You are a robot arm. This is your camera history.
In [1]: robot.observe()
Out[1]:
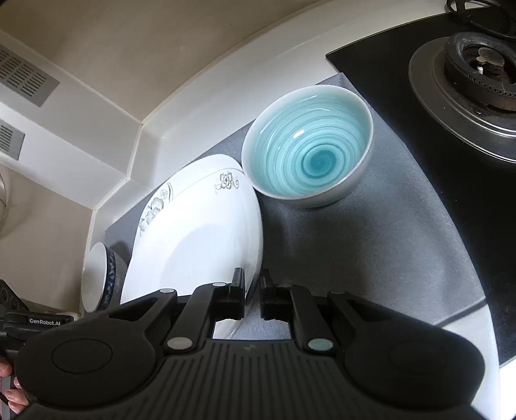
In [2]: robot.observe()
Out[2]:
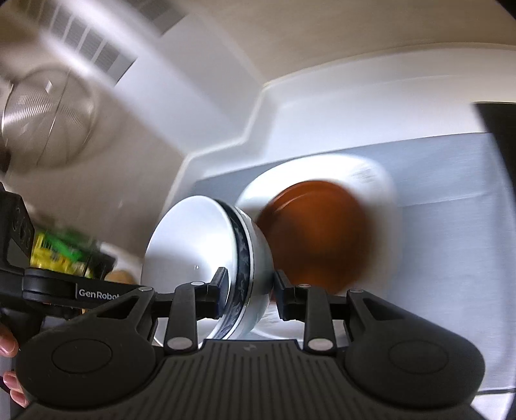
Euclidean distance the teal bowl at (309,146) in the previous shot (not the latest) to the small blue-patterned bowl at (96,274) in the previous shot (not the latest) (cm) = 34.9
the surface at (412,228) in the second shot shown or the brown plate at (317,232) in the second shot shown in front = surface at (412,228) in the second shot shown
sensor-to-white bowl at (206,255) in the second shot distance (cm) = 18.9
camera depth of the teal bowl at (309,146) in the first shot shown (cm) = 23.4
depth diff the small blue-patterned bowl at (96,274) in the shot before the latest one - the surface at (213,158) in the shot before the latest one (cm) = 6.4
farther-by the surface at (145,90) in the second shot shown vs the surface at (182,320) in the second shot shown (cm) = 24.6
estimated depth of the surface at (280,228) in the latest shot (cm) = 29.6
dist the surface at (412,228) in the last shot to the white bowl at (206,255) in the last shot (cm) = 20.5
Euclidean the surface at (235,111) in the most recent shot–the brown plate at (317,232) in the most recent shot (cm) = 23.9
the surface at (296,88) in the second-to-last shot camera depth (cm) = 29.3
